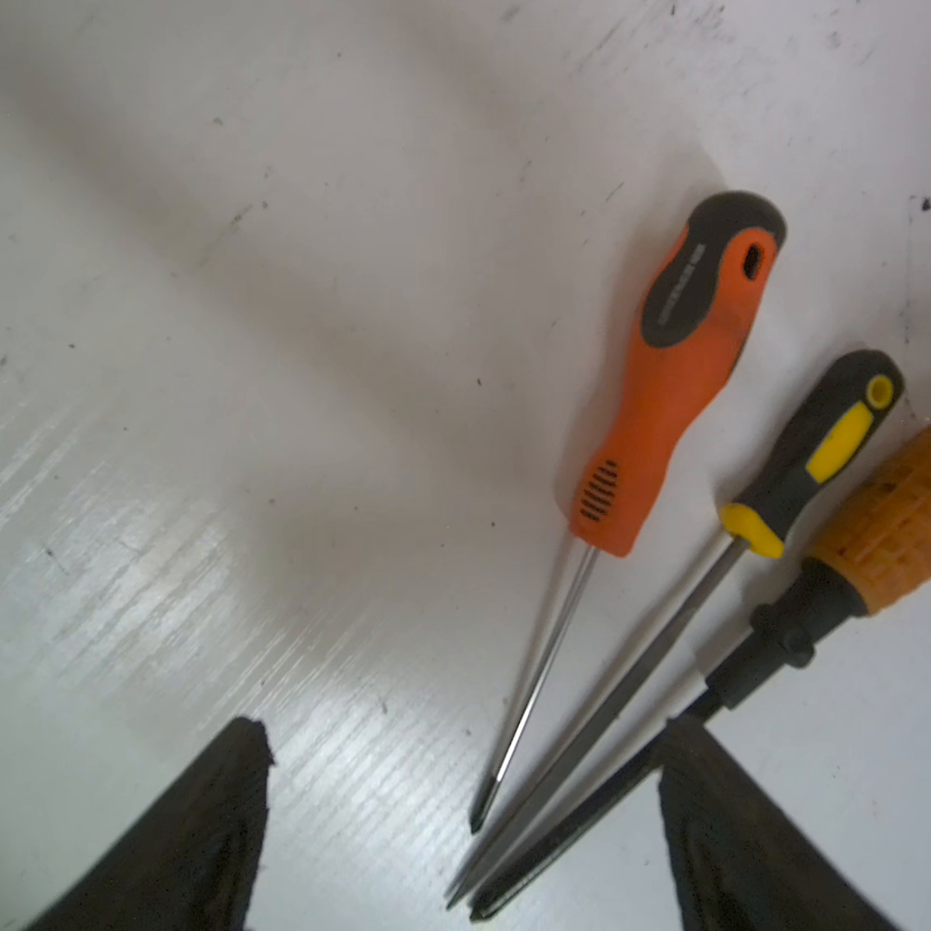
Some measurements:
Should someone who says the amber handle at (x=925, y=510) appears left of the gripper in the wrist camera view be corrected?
yes
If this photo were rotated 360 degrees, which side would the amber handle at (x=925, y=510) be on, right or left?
right
